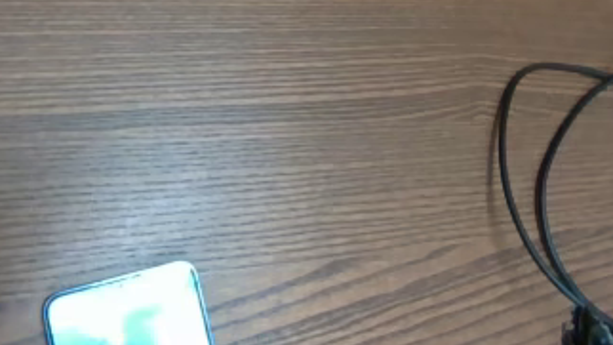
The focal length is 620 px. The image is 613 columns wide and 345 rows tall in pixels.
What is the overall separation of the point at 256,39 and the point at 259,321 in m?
0.16

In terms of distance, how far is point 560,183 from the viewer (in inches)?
17.09

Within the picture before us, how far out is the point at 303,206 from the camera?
359mm

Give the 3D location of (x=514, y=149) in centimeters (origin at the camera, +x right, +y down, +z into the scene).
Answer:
(14.0, -1.6, 42.5)

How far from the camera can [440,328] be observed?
0.38 m

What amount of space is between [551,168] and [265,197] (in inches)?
8.18

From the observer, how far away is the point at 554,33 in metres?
0.46

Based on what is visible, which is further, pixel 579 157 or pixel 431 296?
pixel 579 157

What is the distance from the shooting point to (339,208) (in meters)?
0.37

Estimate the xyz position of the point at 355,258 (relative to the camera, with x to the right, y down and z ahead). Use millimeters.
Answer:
(27, 49, 366)

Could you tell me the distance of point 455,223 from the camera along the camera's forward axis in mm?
396

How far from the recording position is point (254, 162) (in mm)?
353

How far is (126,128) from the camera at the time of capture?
329 mm

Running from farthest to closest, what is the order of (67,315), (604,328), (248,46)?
(248,46) > (67,315) > (604,328)

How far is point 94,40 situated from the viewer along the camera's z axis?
1.084 ft

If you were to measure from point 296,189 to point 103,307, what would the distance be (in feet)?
0.40

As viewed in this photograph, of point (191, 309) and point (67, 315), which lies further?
point (191, 309)

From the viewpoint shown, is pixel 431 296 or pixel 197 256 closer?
pixel 197 256

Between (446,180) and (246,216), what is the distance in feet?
0.44

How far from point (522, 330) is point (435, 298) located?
0.07 meters

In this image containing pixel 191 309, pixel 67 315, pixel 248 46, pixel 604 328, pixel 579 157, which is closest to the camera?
pixel 604 328

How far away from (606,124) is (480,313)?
0.18m

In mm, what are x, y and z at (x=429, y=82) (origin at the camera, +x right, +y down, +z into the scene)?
(80, -59, 409)
